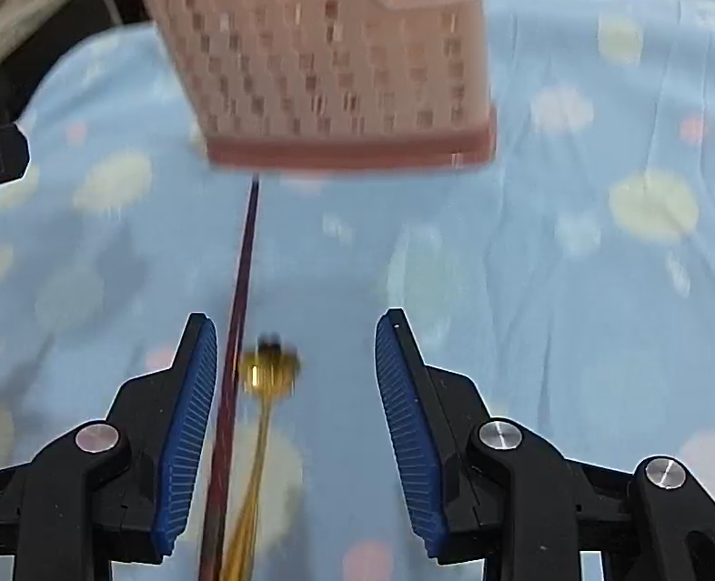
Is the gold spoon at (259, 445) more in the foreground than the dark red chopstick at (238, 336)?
Yes
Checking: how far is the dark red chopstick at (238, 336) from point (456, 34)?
I'd say 18.2 cm.
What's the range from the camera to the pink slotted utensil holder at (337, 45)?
Its depth is about 26.4 cm.
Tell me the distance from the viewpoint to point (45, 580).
5.3 cm from the camera.
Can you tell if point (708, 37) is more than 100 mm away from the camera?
Yes
